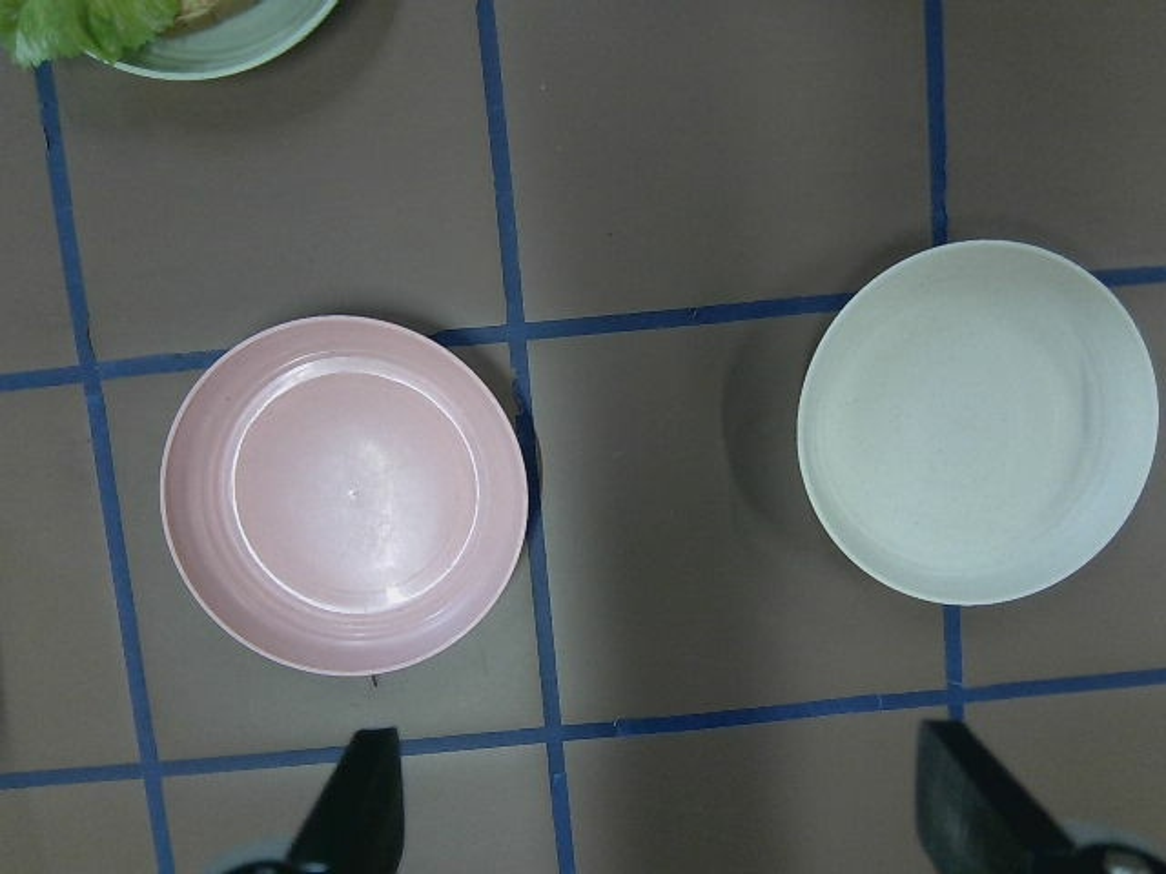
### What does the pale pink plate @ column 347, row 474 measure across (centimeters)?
Just about 20.2 cm.

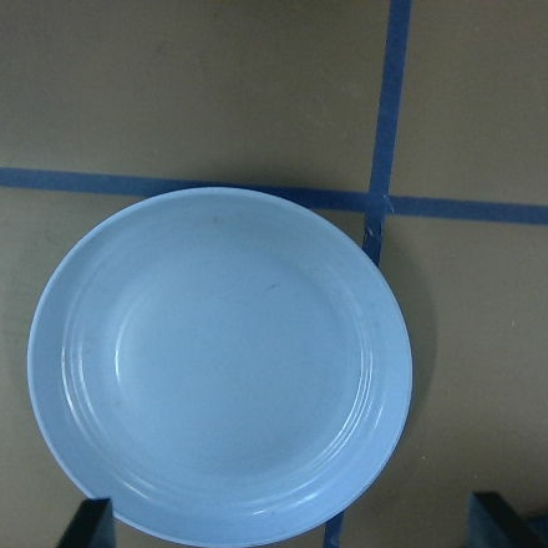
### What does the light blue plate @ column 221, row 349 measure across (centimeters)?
Just about 19.9 cm.

